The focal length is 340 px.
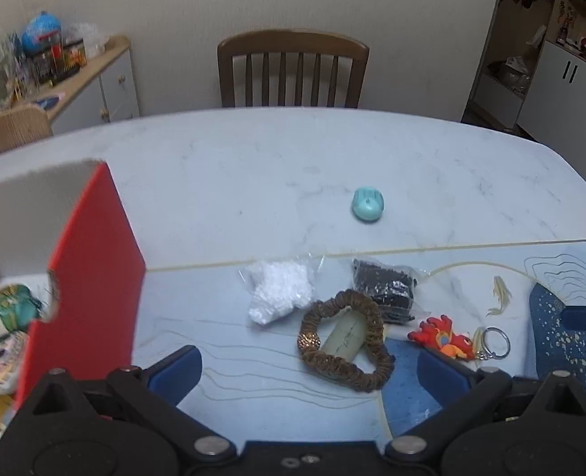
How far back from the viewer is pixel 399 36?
3.202ft

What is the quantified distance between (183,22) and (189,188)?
33.29 inches

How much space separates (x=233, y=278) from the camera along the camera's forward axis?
0.868 ft

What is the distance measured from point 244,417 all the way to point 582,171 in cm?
241.1

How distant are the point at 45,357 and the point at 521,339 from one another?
331 millimetres

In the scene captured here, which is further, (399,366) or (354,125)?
(354,125)

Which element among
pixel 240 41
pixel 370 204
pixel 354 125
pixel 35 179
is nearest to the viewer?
pixel 35 179

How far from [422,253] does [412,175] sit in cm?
13.0

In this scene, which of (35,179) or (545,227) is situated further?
(545,227)

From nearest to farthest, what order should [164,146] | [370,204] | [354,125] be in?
[370,204], [164,146], [354,125]

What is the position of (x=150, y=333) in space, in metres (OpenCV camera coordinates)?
(-0.106, 0.068, 0.224)

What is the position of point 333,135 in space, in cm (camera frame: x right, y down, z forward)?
(5.3, -14.0, 43.7)

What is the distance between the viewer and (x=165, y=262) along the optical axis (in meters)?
0.273

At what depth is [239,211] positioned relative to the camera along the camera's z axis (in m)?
0.320

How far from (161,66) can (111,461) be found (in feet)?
3.812

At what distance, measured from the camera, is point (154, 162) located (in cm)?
38.0

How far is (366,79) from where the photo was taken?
1.093 meters

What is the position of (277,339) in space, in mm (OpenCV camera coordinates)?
(-11, 71, 228)

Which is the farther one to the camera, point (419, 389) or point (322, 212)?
point (322, 212)

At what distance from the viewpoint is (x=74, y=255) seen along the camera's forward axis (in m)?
0.150

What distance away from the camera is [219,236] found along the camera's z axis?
297mm

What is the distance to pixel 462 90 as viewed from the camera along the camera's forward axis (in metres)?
1.146

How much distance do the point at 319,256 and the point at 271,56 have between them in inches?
34.27
